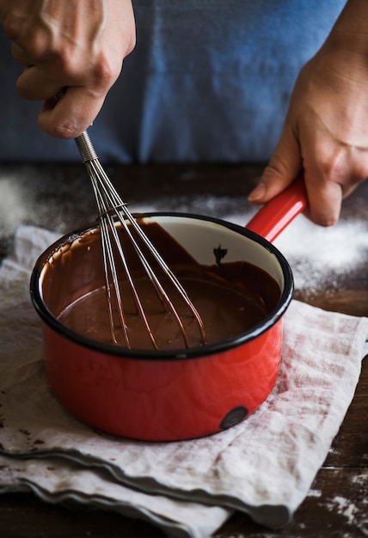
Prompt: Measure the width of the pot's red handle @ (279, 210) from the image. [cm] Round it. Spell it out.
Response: two centimetres

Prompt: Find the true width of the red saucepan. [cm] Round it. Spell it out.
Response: sixteen centimetres

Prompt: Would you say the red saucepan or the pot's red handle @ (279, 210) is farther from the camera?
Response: the pot's red handle

